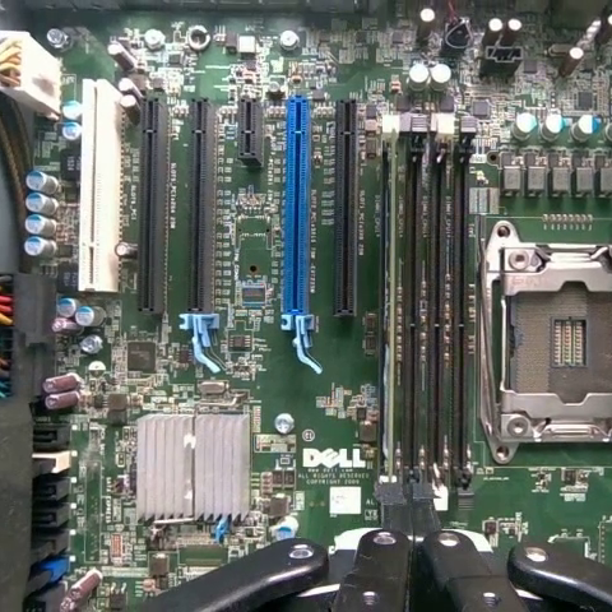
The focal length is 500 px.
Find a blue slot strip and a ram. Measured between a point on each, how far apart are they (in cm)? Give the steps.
Blue slot strip: pixel (296, 204), depth ≈ 21.1 cm
Ram: pixel (389, 306), depth ≈ 21.5 cm
Offset across the image ≈ 5.8 cm
Depth offset = 21.5 - 21.1 = 0.4 cm
Distance = sqrt(offset across the image^2 + depth offset^2) = sqrt(5.8^2 + 0.4^2) = 5.8 cm
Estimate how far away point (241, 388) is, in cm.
21.6
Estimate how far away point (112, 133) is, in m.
0.210
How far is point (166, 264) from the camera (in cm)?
21.6
